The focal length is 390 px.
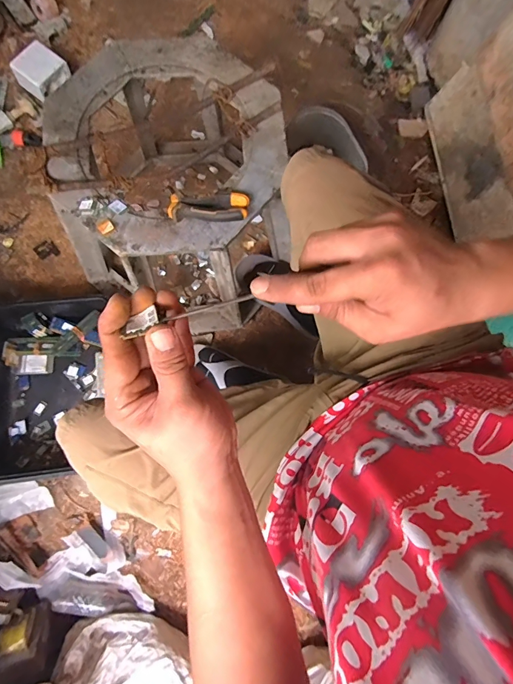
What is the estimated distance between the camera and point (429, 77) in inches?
45.87

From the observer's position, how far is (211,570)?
0.265 metres

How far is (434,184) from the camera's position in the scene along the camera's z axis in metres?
1.018

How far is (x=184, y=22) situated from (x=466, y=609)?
1506mm

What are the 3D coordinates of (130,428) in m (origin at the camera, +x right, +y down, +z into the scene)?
(-0.081, 0.055, 0.247)

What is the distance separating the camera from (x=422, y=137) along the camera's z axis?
1053 millimetres

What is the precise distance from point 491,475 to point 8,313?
0.969 m

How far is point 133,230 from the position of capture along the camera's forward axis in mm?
600

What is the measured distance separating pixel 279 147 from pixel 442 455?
553mm

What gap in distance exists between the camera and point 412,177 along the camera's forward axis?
102.4 centimetres

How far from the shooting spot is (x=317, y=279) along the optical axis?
0.239 meters

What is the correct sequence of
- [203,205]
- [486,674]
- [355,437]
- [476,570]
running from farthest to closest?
[203,205], [355,437], [476,570], [486,674]

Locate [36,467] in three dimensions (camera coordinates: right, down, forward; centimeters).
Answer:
(-46.7, 26.6, 81.6)

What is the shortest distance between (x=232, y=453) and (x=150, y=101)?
113.6 centimetres

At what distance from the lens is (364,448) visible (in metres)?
0.326

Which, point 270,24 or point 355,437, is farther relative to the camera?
point 270,24

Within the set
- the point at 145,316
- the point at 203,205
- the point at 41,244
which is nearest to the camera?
the point at 145,316

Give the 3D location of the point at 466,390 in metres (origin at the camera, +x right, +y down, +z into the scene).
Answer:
(0.174, 0.040, 0.322)

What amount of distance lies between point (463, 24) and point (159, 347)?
1328 millimetres

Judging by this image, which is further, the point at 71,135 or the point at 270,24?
the point at 270,24

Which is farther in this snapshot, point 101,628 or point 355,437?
point 101,628

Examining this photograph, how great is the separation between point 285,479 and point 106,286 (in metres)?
0.705

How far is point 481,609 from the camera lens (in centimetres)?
17.3
